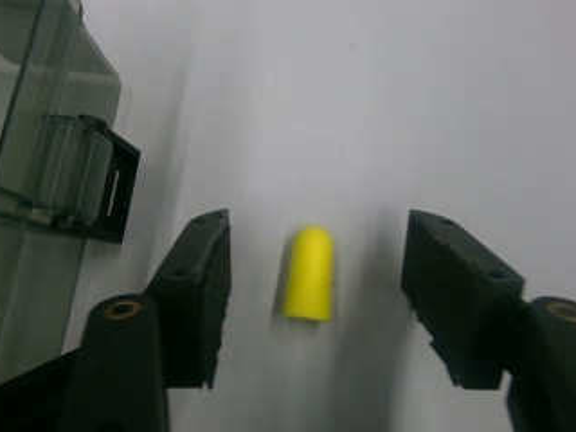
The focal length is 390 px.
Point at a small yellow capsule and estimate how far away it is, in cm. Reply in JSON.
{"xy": [308, 278], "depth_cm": 10.0}
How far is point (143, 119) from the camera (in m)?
0.12
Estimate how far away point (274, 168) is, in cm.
11.9
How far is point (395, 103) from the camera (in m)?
0.12
